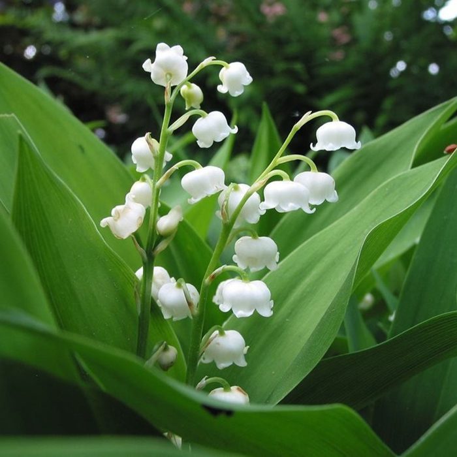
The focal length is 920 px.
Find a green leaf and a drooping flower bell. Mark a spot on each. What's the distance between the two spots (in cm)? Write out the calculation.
Green leaf: at (77, 262), depth ≈ 13.9 cm
Drooping flower bell: at (244, 298), depth ≈ 13.9 cm
Difference across the image ≈ 2.6 cm
Depth difference = 13.9 - 13.9 = 0.0 cm
Straight-line distance = sqrt(difference across the image^2 + depth difference^2) = sqrt(2.6^2 + 0.0^2) = 2.6 cm
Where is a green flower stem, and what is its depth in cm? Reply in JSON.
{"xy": [152, 235], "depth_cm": 14.0}
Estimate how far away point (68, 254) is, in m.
0.14
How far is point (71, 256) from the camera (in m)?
0.14
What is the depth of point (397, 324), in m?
0.17
